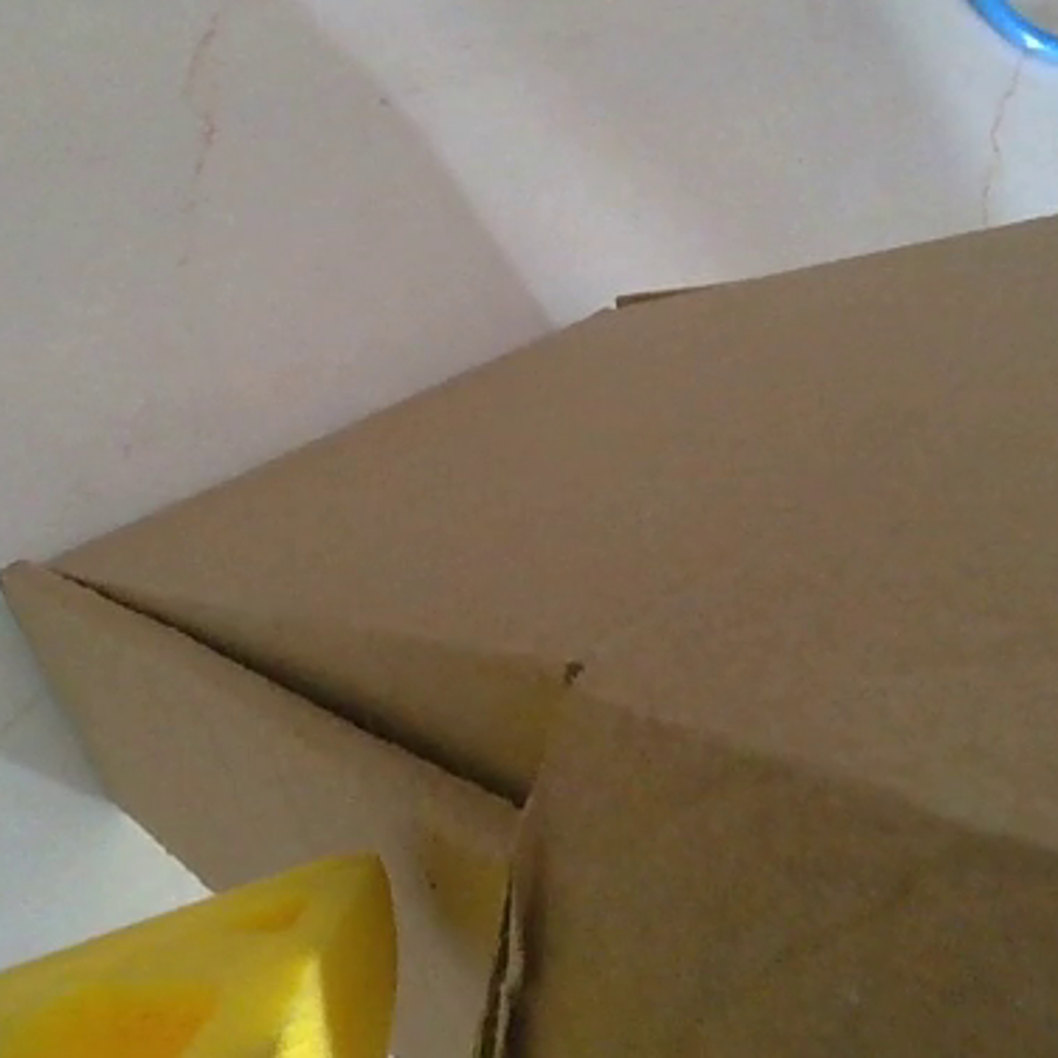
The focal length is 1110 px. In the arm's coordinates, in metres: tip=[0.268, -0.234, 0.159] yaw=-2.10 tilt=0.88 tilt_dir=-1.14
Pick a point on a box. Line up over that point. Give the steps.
Box: pixel (929, 657)
Where the gripper would land: (176, 831)
Gap right in the image ≈ 0.007 m
Gap up in the image ≈ 0.019 m
Image right, in the arm's axes = (cos(yaw), sin(yaw)) = (cos(-2.10), sin(-2.10)) = (-0.505, -0.863)
Image up, in the arm's axes = (-sin(yaw), cos(yaw)) = (0.863, -0.505)
Move = gap right * image right + gap up * image up = 0.007 * (-0.505, -0.863) + 0.019 * (0.863, -0.505) = (0.013, -0.016) m
Target = tip + move = (0.268, -0.234) + (0.013, -0.016) = (0.281, -0.250) m
Distance to move = sqrt(0.013^2 + (-0.016)^2) = 0.021 m
Lined up to begin with (within 0.02 m)? 0.021 >= 0.02, so no
